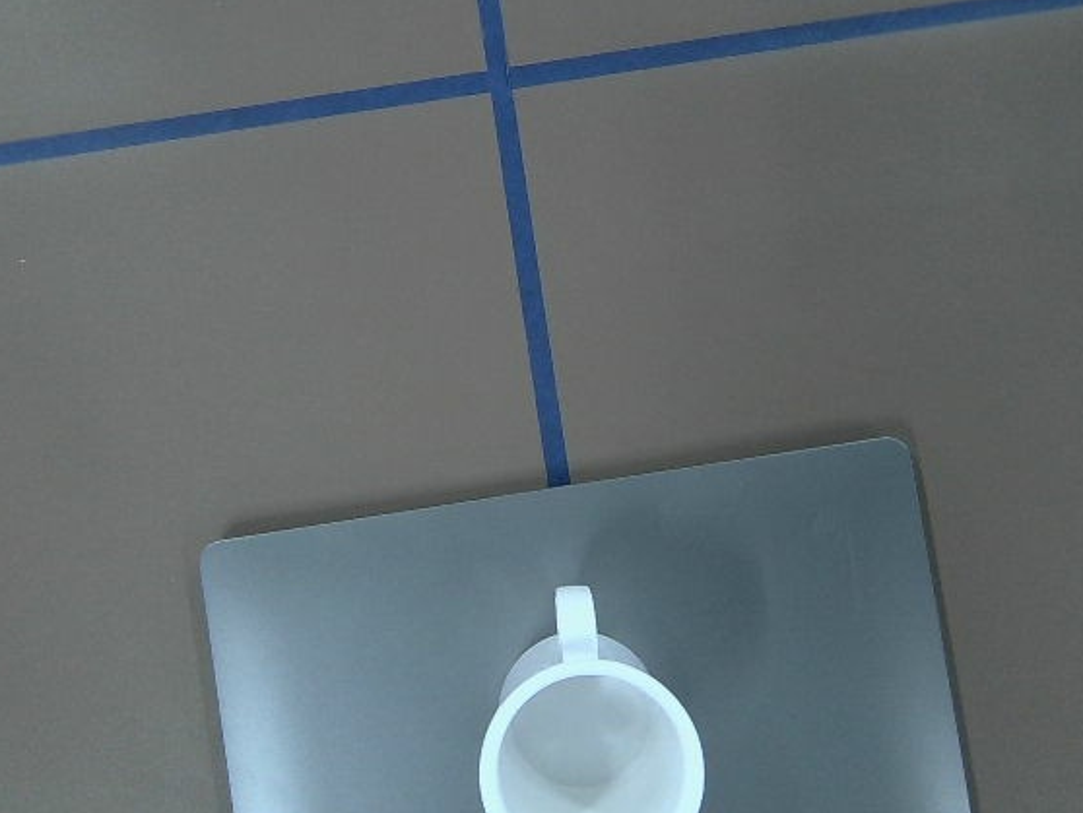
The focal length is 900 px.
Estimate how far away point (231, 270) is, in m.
0.403
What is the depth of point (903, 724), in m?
0.382
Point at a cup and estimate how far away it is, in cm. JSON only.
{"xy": [590, 747], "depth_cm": 37.2}
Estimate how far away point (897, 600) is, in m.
0.385
